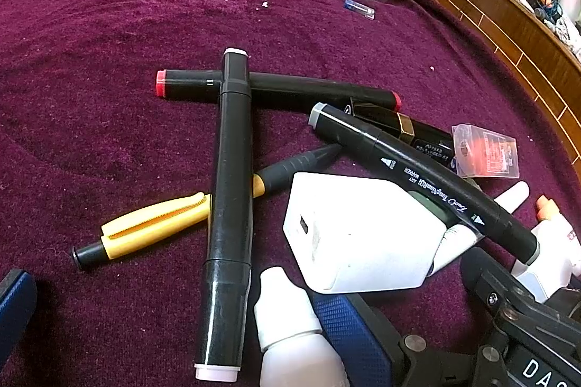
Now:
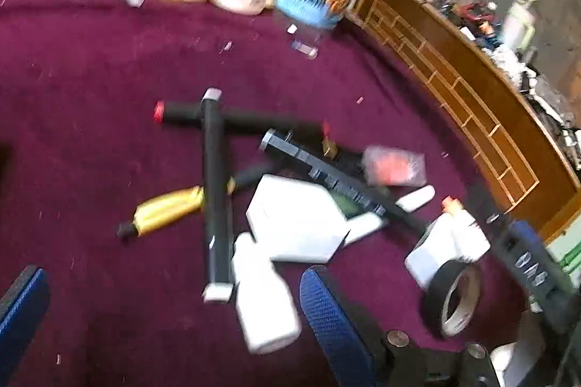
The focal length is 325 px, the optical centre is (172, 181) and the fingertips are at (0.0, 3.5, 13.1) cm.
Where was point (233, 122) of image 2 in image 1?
[266, 91]
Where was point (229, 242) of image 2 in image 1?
[245, 282]
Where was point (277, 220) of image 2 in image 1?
[333, 233]
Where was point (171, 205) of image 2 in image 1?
[162, 215]
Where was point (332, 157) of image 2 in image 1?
[410, 140]
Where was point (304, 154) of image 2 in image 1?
[373, 132]
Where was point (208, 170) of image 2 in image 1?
[221, 162]
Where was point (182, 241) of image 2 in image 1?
[174, 273]
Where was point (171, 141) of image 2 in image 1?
[178, 122]
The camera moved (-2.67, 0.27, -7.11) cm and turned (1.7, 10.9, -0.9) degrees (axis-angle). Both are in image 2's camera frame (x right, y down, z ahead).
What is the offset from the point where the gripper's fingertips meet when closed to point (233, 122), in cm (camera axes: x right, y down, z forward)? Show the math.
In image 1: (266, 91)
Lens distortion: too large to triangulate
Depth ≈ 23.9 cm
Right of the camera = (x − centre x) × depth ÷ focal length = (233 − 172) × 23.9 ÷ 325 = 4.5 cm
Down from the camera = (y − centre y) × depth ÷ focal length = (122 − 181) × 23.9 ÷ 325 = -4.3 cm
Offset = (right, down, depth) − fingertips = (4.5, -4.3, 23.9) − (0.0, 3.5, 13.1) = (4.5, -7.8, 10.8) cm
Would closing now pinch that exact spot? no
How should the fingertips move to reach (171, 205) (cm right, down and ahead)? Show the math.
In image 1: (162, 215)
Lens distortion: small
Corrected for the turn = (162, 215) rotated by (-1.7, -10.9, 0.9) degrees = (98, 225)
Shift in x = 98 − 171 = -73 px
Pixels from centre = 98 − 172 = -74 px
Depth = (focal length × move right − pixels from centre × move ahead) ÷ shift = (325 × (-2.67) − (-74) × (-7.11)) ÷ (-73) = (-867.75 − 526.14) ÷ (-73) = -1393.89 ÷ (-73) = 19.1 cm
Right of the camera = (x − centre x) × depth ÷ focal length = (171 − 172) × 19.1 ÷ 325 = -0.1 cm
Down from the camera = (y − centre y) × depth ÷ focal length = (205 − 181) × 19.1 ÷ 325 = 1.4 cm
Offset = (right, down, depth) − fingertips = (-0.1, 1.4, 19.1) − (0.0, 3.5, 13.1) = (-0.1, -2.1, 6.0) cm
Would closing now pinch that exact spot? no
